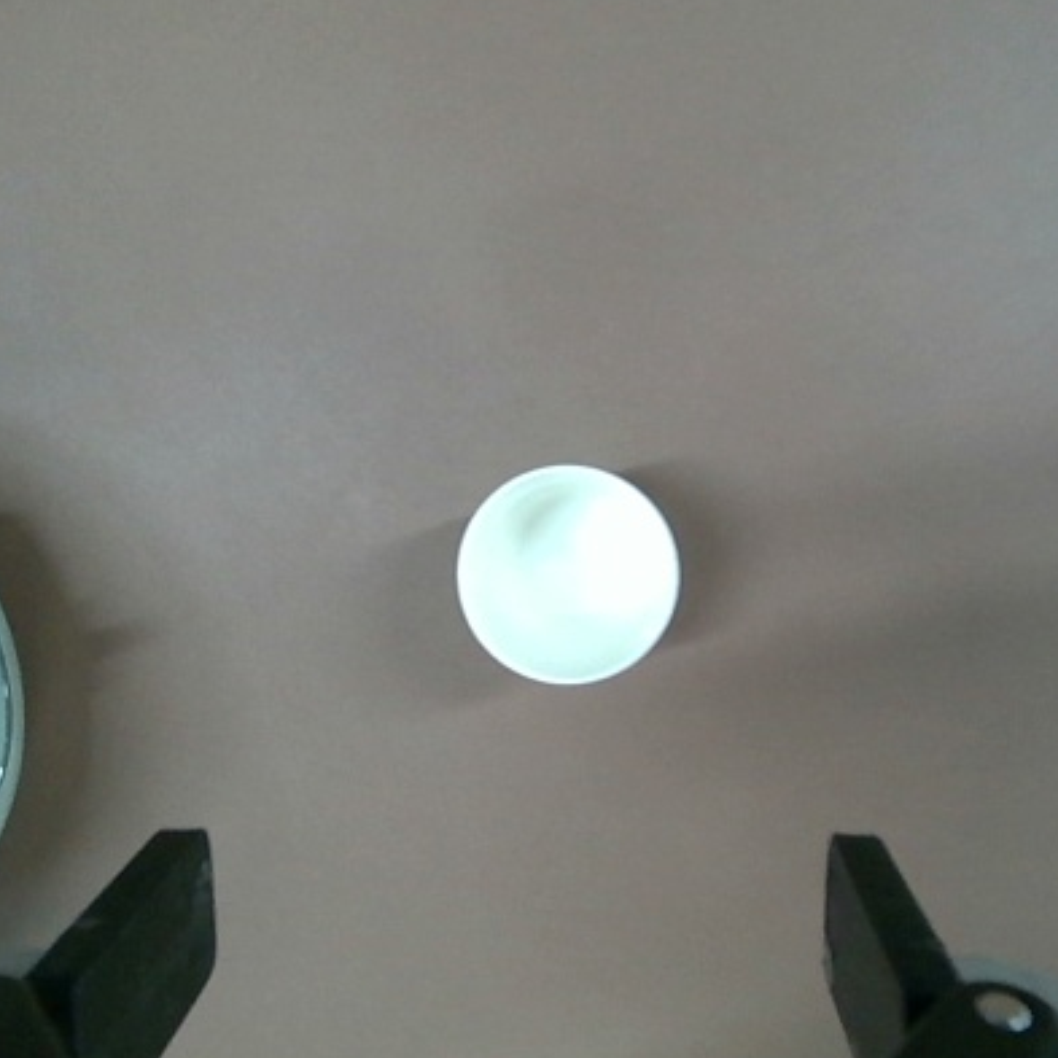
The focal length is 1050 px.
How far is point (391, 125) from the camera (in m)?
0.444
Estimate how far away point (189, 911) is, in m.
0.145
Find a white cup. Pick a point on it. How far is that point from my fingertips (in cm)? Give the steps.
Where the fingertips would meet: pixel (519, 891), depth ≈ 16.4 cm
White cup: pixel (566, 558), depth ≈ 42.1 cm
Ahead = object depth − fingertip depth = 42.1 − 16.4 = 25.7 cm
Right of the fingertips ≈ 0.3 cm
Down from the fingertips ≈ -3.7 cm
Distance = √(ahead² + right² + down²) = √(25.7² + 0.3² + (-3.7)²) = 26.0 cm
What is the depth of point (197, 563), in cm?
45.1
